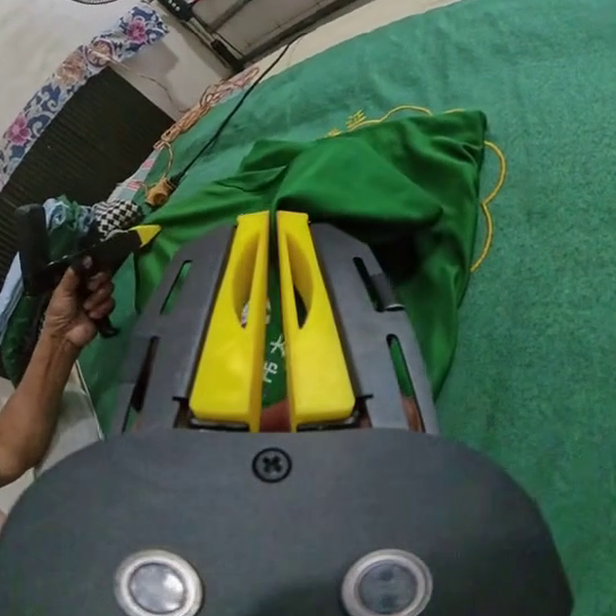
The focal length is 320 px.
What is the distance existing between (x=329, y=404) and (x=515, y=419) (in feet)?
0.57

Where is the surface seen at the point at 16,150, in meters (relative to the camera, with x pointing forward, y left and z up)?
(0.803, 1.134, 0.522)

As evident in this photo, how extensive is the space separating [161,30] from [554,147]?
66.93 inches

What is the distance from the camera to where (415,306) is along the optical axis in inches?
9.31

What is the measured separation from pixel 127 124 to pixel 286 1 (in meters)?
0.89

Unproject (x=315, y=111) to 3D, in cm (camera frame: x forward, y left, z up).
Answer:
(44.3, -1.6, 30.9)

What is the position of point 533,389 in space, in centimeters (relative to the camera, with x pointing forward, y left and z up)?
(17.5, -13.9, -5.9)

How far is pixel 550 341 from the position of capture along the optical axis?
0.18 metres

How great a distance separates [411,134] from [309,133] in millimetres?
241

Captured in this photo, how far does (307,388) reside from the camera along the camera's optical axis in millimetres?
71

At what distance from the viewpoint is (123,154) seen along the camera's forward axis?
3.654 ft

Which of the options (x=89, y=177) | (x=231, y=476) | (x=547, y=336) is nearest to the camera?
(x=231, y=476)

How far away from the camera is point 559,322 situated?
175 mm

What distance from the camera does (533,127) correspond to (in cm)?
21.0

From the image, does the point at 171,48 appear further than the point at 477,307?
Yes

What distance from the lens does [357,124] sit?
0.37 metres

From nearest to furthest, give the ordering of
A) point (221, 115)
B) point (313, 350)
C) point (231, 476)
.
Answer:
point (231, 476)
point (313, 350)
point (221, 115)

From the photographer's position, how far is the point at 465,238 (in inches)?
8.76

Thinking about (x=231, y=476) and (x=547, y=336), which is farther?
(x=547, y=336)

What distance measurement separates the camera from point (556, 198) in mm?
190

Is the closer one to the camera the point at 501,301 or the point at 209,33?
the point at 501,301

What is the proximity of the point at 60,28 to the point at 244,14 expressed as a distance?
904 millimetres
